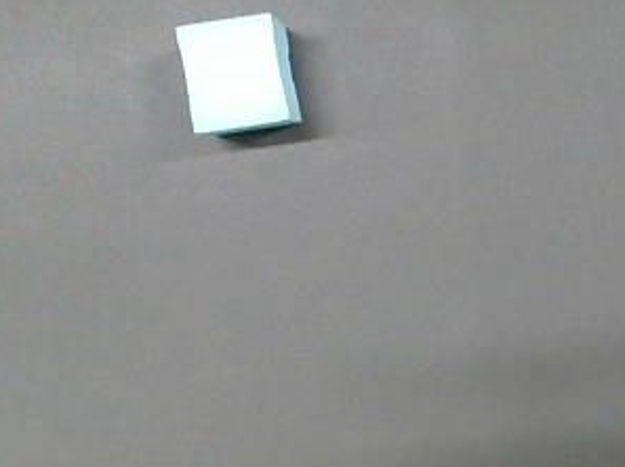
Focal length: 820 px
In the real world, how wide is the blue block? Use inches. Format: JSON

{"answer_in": 2.5}

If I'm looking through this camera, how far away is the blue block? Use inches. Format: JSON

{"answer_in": 19.0}

